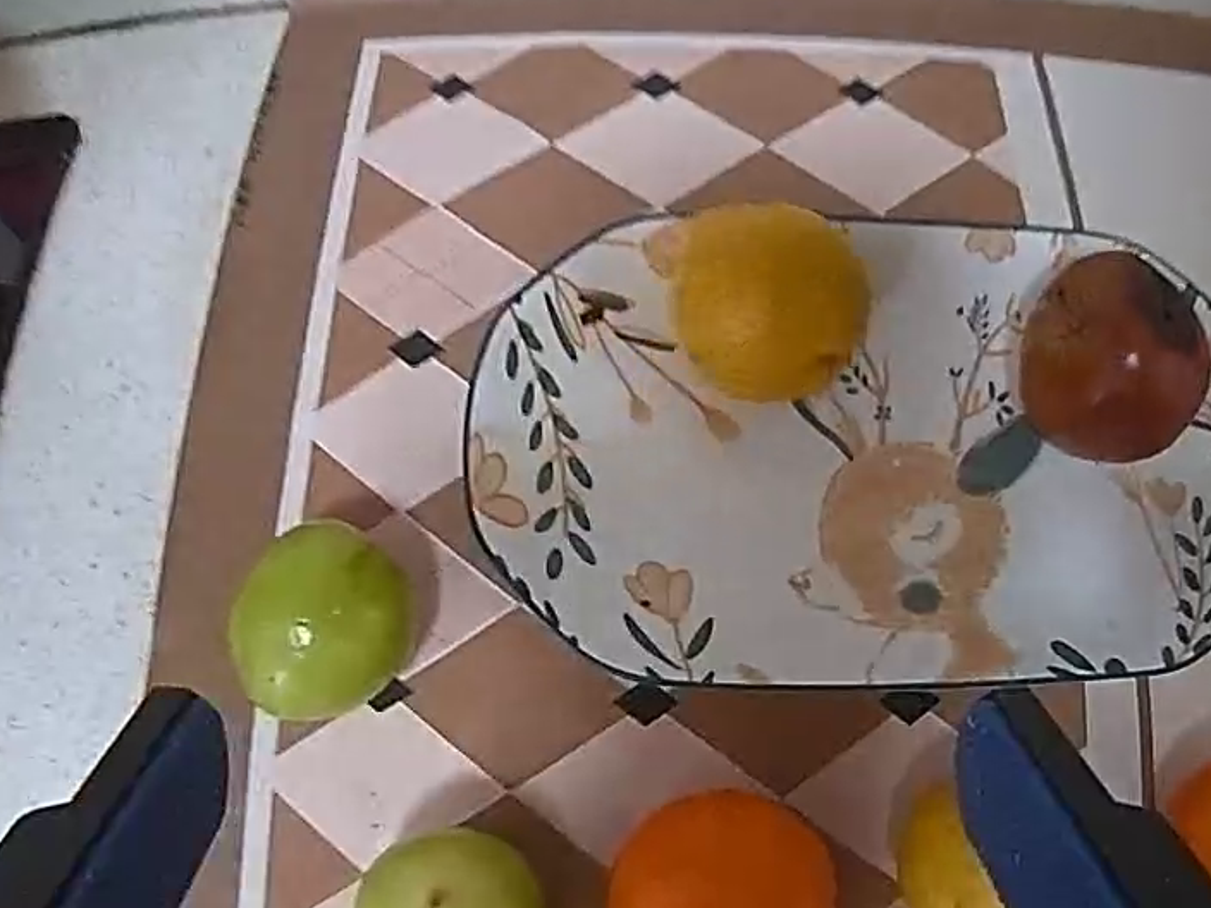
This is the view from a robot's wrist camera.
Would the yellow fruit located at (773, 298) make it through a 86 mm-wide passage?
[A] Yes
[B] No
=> [A]
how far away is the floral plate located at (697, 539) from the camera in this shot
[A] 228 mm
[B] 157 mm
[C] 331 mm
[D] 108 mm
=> [C]
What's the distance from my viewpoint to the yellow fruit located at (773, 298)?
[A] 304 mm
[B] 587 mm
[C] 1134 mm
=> [A]
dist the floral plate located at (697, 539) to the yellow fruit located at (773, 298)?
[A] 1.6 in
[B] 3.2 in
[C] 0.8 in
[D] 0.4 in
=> [B]
